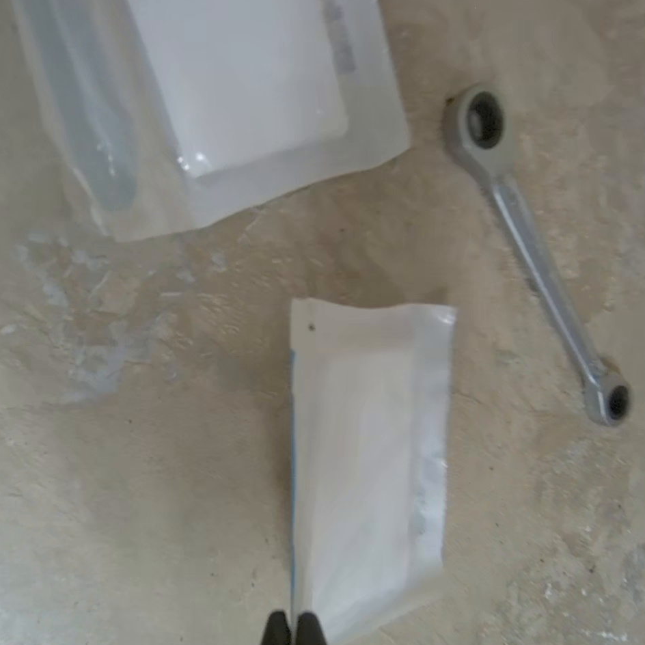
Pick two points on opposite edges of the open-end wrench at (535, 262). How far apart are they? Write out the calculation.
Physical size ~ 13.4 cm
Edge pixels: (460, 94), (609, 425)
Size in pixels = sqrt((609 - 460)**2 + (425 - 94)**2) = 363 px
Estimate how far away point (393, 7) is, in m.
0.141
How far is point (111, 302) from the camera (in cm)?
12.2
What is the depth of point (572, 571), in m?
0.202
